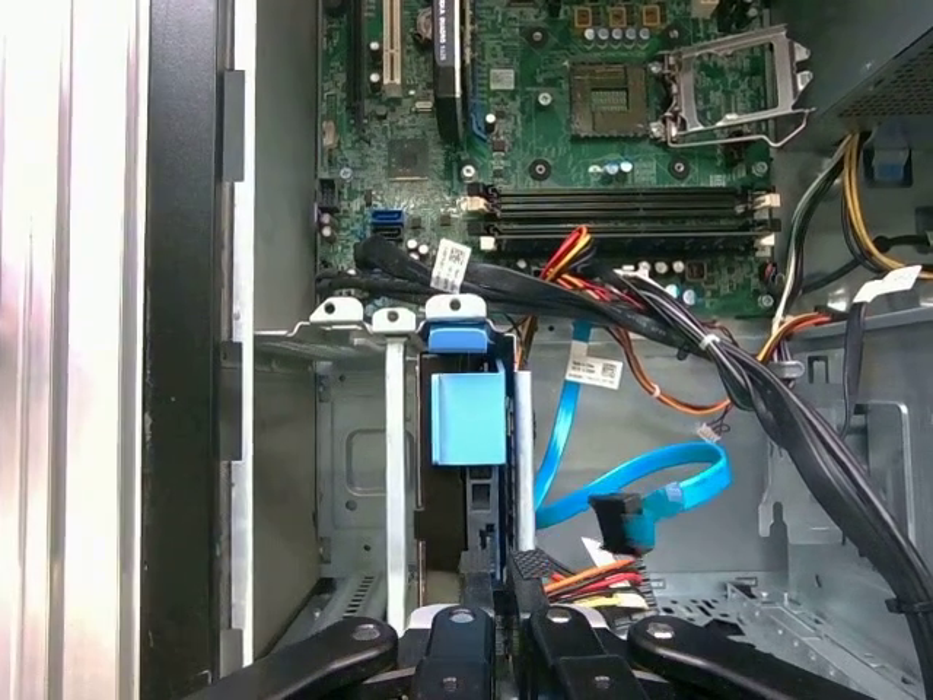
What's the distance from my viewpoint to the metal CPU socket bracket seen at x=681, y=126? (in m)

about 0.308m

